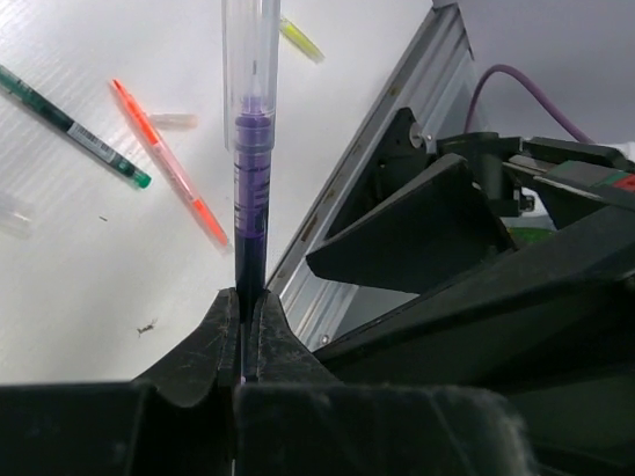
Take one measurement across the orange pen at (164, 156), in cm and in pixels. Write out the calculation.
Actual size ≈ 13.7 cm
Edge pixels: (112, 80), (225, 246)
Size in pixels = sqrt((225 - 112)^2 + (246 - 80)^2) = 201 px
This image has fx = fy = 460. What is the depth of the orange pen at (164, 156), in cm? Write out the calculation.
Depth = focal length * actual size / size in pixels = 460 * 13.7 / 201 = 31.4 cm
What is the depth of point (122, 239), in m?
0.29
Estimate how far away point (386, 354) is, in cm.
10.5
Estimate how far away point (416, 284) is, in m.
0.20
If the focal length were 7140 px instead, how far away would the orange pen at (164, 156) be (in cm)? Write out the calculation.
Depth = focal length * actual size / size in pixels = 7140 * 13.7 / 201 = 486.7 cm
